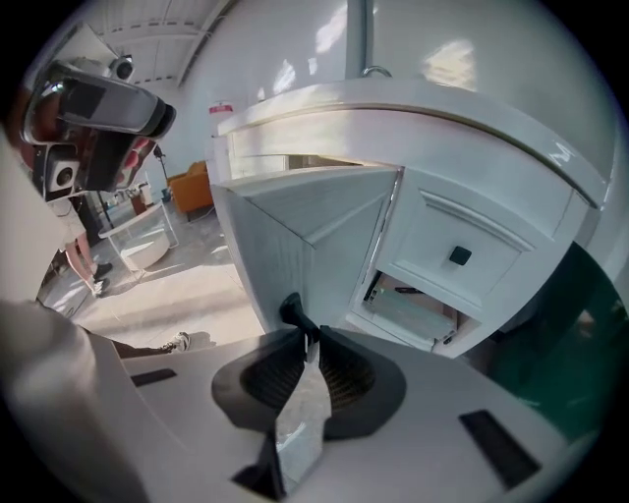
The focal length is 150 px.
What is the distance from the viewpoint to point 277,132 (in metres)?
0.313

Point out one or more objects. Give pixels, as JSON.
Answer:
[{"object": "black knob", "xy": [459, 256]}, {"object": "door panel", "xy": [295, 230]}]

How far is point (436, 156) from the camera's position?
159 millimetres

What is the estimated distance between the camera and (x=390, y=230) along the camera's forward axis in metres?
0.262

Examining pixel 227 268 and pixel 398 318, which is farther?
pixel 227 268

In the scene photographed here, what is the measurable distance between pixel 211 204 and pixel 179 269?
3.670 ft

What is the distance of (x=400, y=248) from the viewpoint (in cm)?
26.4

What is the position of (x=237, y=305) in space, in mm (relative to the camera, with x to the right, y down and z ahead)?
(-401, 269, 698)

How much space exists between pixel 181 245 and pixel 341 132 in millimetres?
1544

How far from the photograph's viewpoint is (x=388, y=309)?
39.1 centimetres

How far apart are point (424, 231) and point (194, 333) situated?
932mm

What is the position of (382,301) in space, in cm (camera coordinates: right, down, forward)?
(19.3, 13.6, 39.0)

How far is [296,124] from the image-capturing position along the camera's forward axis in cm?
27.3

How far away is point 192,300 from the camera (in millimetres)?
684

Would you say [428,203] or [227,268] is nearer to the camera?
[428,203]

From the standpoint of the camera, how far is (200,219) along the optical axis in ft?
4.933

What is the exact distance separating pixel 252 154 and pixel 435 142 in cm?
48.8

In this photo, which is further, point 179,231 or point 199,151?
point 199,151
